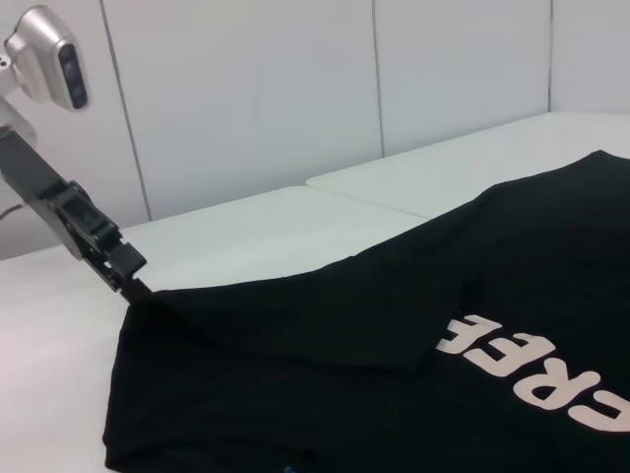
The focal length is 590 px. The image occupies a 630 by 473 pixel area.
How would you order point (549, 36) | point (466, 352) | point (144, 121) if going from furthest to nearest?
point (549, 36)
point (144, 121)
point (466, 352)

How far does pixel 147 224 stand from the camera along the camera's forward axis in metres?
0.777

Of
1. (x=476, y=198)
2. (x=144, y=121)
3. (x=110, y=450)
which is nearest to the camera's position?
(x=110, y=450)

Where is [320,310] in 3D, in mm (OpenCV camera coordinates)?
(-1, 56, 462)

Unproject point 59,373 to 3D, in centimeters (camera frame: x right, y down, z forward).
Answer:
(-18.9, 9.8, 43.5)

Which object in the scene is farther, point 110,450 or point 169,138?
point 169,138

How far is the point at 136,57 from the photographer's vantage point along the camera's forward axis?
763 millimetres

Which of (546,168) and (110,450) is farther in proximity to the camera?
(546,168)

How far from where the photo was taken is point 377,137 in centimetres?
97.8

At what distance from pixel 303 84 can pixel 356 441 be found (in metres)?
0.664

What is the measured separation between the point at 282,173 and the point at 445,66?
0.346m

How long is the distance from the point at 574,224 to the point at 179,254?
1.330 feet

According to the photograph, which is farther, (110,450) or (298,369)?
(298,369)

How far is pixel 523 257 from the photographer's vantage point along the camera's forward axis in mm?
521

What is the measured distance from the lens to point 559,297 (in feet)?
1.465

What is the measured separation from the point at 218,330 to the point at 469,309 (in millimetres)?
187

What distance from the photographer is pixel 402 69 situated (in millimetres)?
968

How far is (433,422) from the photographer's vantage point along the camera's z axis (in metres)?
0.325

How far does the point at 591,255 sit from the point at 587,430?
240 millimetres

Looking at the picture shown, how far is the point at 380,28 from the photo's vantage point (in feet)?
3.047

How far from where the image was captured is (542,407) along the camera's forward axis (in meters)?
0.327

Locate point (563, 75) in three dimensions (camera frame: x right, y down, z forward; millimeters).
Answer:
(448, -301, 1114)

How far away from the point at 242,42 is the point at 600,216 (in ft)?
1.683
